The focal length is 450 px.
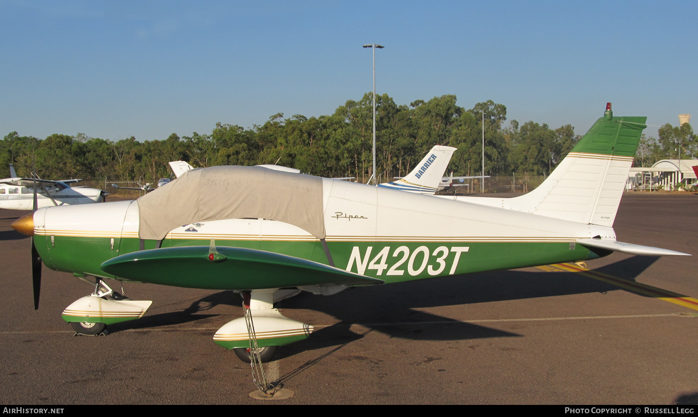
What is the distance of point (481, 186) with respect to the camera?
59.9 m

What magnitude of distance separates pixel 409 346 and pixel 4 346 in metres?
4.47

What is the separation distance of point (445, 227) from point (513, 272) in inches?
196

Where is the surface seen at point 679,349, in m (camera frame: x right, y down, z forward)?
(3.58, 1.53, 4.87)

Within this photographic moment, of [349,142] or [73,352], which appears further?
[349,142]

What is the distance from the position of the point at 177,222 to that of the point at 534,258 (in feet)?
14.2

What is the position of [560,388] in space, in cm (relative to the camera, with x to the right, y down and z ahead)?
(185, 157, 393)

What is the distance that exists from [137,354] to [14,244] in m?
12.3

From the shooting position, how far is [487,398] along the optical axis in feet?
12.3

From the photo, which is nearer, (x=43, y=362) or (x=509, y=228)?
(x=43, y=362)

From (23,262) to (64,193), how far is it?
506 inches

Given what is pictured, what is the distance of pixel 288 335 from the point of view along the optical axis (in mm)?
4629

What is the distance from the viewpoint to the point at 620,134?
6.25 m

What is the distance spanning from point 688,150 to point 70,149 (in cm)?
9422

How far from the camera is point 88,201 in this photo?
22.3 metres

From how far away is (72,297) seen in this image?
7.20m

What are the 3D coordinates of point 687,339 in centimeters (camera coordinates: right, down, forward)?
(392, 151, 520)

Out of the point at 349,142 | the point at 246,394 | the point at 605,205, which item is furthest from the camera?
the point at 349,142

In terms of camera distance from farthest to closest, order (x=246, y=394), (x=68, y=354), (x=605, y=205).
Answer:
(x=605, y=205)
(x=68, y=354)
(x=246, y=394)

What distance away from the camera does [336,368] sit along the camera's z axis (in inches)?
174

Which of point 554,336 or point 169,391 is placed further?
point 554,336

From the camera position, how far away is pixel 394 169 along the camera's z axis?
6600 centimetres

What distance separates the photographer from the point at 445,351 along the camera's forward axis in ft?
16.0
